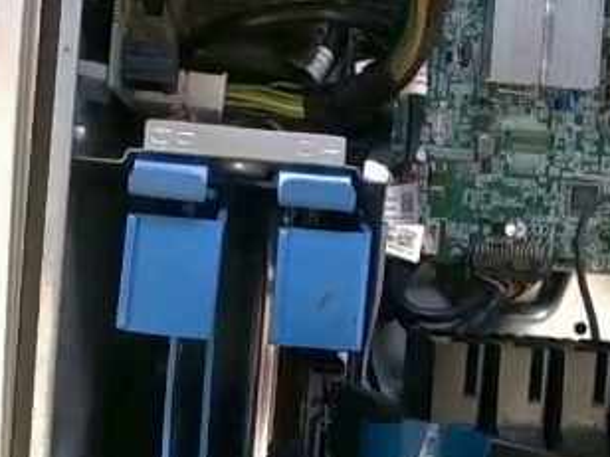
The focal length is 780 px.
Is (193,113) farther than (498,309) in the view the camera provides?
No

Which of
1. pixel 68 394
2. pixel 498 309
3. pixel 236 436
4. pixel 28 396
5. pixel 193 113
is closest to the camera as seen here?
pixel 28 396

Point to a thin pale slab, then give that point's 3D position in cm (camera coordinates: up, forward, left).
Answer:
(264, 396), at (-3.9, 18.1, 1.0)

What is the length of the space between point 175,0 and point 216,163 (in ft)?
0.22

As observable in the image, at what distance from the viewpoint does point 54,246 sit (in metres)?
0.15

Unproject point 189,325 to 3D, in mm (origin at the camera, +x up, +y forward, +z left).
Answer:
(-21, 170, 26)

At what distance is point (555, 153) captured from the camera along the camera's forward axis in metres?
0.32

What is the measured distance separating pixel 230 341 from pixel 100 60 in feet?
0.26

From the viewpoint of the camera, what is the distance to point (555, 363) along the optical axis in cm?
24.8

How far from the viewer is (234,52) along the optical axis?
26.8 cm

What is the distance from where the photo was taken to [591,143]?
322 mm

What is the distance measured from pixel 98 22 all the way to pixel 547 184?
20.5cm

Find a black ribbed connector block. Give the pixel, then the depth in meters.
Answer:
(559,384), 0.246 meters

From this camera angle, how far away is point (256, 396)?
7.24 inches

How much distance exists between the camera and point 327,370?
181 mm

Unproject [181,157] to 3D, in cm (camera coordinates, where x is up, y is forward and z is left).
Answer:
(1.6, 17.1, 2.7)

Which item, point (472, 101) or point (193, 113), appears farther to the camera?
point (472, 101)

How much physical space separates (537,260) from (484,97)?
6.8 centimetres

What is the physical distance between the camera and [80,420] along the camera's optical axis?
0.20 m
